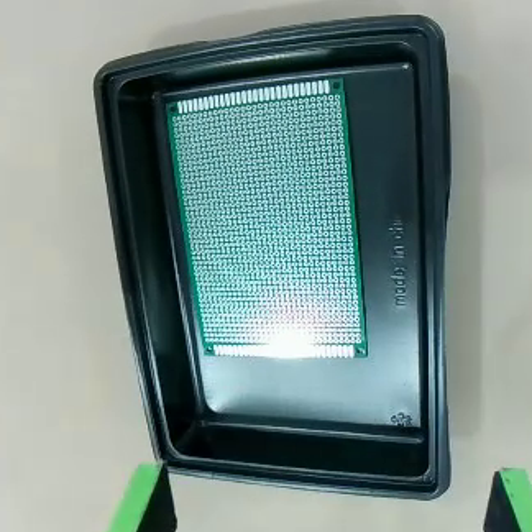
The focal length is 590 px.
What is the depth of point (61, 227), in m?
0.28
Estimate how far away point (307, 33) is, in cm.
19.2
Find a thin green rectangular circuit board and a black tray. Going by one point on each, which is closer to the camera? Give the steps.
Thin green rectangular circuit board: pixel (261, 153), depth ≈ 24.1 cm
Black tray: pixel (357, 424), depth ≈ 27.3 cm
Compare the depths: 24.1 < 27.3
Answer: thin green rectangular circuit board
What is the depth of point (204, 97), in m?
0.24
